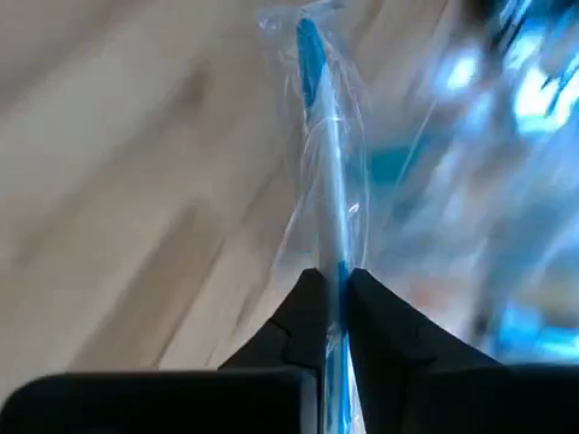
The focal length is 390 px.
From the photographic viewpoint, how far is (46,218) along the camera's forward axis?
17.2 centimetres

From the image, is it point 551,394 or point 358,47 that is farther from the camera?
point 358,47

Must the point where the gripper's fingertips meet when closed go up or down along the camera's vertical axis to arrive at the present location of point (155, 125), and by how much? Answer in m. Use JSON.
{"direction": "up", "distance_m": 0.066}

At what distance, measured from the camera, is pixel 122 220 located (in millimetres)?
196

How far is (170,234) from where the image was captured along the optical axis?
0.217 meters

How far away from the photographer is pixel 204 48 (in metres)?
0.226

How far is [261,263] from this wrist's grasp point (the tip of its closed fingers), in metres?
0.163

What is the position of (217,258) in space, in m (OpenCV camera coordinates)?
(-0.044, 0.025, 0.241)

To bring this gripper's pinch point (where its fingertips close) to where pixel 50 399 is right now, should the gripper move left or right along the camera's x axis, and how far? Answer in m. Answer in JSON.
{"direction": "left", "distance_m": 0.035}

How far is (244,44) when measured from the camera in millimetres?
247

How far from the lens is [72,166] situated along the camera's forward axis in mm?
179

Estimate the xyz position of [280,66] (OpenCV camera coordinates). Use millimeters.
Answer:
(-6, -104, 271)

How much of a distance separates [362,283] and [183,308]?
15.8 centimetres

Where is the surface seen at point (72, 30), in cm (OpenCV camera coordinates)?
(-9.6, -8.3, 17.5)

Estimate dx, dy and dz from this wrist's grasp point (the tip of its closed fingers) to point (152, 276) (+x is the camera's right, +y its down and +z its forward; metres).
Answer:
(-0.087, 0.013, 0.101)

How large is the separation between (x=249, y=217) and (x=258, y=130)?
2.28 inches

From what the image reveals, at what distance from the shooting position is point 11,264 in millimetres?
163

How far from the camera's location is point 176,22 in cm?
21.2

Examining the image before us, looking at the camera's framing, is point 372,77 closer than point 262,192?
No

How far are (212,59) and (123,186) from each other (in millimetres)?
92

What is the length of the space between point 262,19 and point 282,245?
153 mm

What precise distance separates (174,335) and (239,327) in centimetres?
4.9

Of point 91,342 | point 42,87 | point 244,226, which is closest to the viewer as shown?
point 42,87

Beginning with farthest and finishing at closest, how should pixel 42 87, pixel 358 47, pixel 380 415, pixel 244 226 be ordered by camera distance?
1. pixel 358 47
2. pixel 244 226
3. pixel 42 87
4. pixel 380 415

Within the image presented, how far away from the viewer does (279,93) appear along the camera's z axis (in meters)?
0.272

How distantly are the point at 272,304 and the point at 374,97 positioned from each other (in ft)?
0.691
